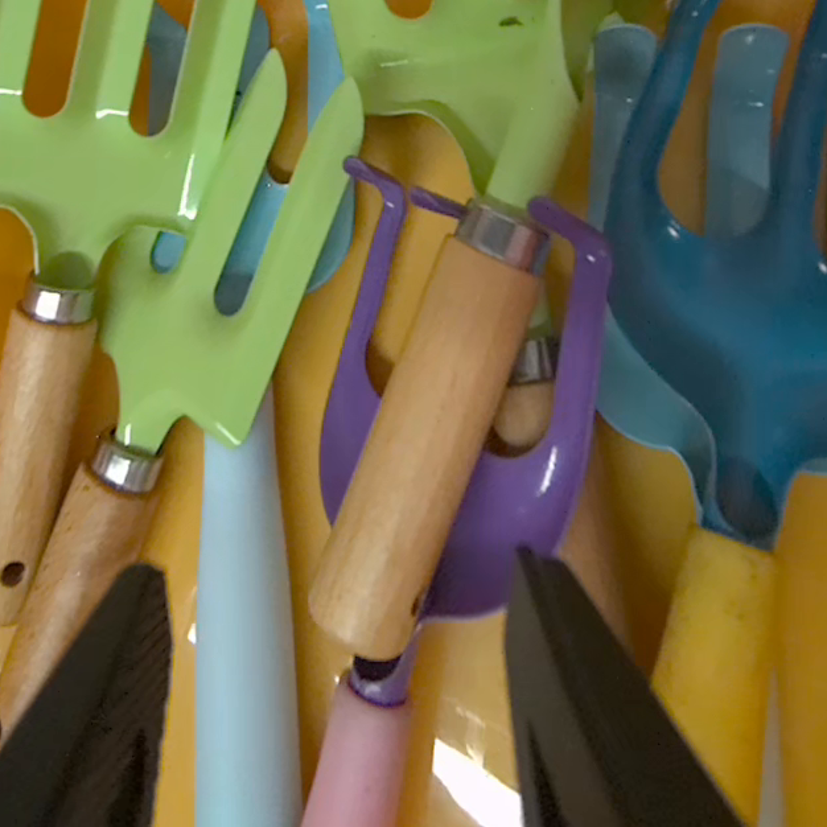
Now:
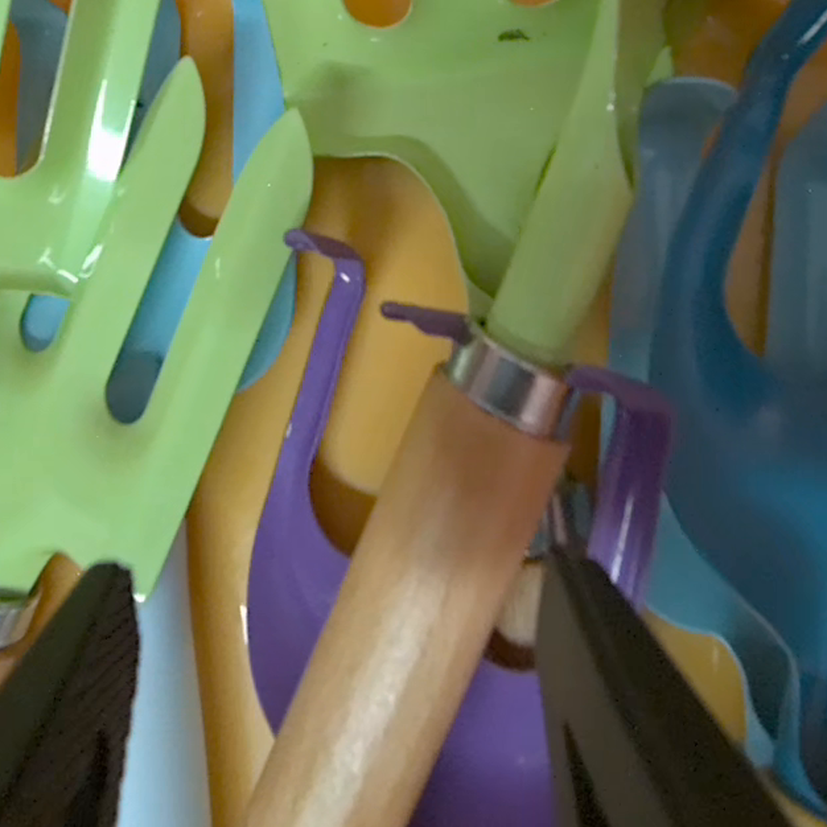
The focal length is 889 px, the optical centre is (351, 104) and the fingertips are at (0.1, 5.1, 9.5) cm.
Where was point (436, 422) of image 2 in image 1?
[446, 268]
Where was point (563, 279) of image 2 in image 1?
[534, 157]
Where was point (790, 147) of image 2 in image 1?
[711, 83]
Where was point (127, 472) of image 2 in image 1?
[227, 352]
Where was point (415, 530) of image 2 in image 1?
[431, 335]
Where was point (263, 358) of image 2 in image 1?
[329, 264]
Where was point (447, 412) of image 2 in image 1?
[453, 259]
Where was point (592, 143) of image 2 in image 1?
[549, 68]
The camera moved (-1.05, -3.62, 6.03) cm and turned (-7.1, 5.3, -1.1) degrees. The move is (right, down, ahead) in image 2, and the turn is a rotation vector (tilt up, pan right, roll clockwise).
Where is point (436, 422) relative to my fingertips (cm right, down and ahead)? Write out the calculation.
In image 1: (446, 268)
Lens distortion: small
Corrected for the turn = (446, 268) rotated by (7.1, -5.3, 1.1) degrees = (360, 156)
Parallax in y = 156 - 422 = -266 px
Pixels from centre = 156 - 104 = 52 px
Depth = (focal length * move down - pixels from centre * move ahead) / parallax = (889 * (-3.62) - 52 * 6.03) / (-266) = (-3218.18 - 313.56) / (-266) = -3531.74 / (-266) = 13.3 cm
Right of the camera ≈ 1.3 cm
Down from the camera ≈ 4.4 cm
From the fingertips = (right, down, depth) - fingertips = (1.3, 4.4, 13.3) - (0.1, 5.1, 9.5) = (1.2, -0.7, 3.8) cm
Between the fingers? no
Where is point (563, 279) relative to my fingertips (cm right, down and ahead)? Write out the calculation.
In image 1: (534, 157)
Lens distortion: small
Corrected for the turn = (534, 157) rotated by (7.1, -5.3, 1.1) degrees = (450, 49)
Parallax in y = 49 - 279 = -230 px
Pixels from centre = 49 - 104 = -55 px
Depth = (focal length * move down - pixels from centre * move ahead) / parallax = (889 * (-3.62) - (-55) * 6.03) / (-230) = (-3218.18 - (-331.65)) / (-230) = -2886.53 / (-230) = 12.6 cm
Right of the camera ≈ 3.0 cm
Down from the camera ≈ 2.3 cm
From the fingertips = (right, down, depth) - fingertips = (3.0, 2.3, 12.6) - (0.1, 5.1, 9.5) = (2.9, -2.8, 3.1) cm
Between the fingers? no
